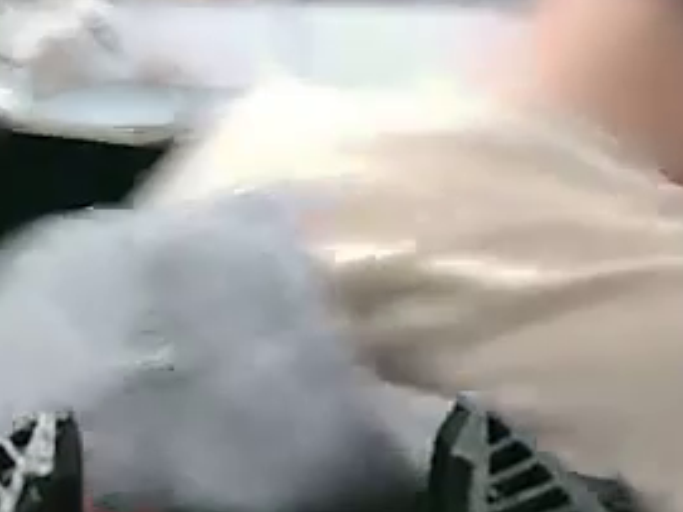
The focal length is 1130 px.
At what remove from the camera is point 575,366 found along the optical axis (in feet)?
1.651

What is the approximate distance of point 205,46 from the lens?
2503 mm

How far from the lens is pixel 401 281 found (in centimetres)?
50.0

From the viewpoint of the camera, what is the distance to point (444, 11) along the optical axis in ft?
7.296

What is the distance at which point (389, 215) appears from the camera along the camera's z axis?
50.7cm
